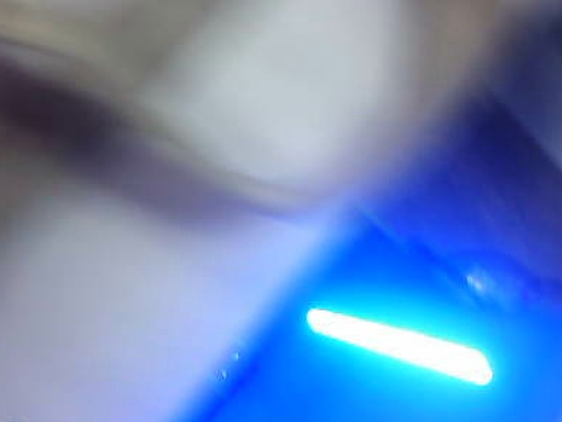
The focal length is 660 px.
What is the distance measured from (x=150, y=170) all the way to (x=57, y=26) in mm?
40

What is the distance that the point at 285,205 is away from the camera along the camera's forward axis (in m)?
0.181

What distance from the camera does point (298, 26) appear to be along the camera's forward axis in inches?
7.06

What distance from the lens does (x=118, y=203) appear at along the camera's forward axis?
16.5cm

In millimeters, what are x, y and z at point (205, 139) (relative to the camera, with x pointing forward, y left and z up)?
(172, 20, 19)

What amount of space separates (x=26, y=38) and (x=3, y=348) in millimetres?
72

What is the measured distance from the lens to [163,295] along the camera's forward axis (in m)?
0.170

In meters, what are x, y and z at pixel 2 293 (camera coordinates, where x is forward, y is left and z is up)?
(0.157, 0.064, -0.019)

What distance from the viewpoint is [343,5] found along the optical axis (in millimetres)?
184

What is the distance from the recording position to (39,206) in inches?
6.26

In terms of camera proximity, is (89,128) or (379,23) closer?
(89,128)

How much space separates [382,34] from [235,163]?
58 mm

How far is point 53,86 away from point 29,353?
0.063 m

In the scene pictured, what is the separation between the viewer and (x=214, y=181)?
0.174m

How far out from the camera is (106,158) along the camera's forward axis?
6.45 inches

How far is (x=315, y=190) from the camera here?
0.184 metres

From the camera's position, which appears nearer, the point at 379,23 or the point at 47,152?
the point at 47,152

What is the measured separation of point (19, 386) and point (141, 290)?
34mm

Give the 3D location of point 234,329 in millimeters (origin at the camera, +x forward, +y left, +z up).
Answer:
(178, 12, -31)

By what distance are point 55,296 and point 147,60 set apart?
0.061 metres
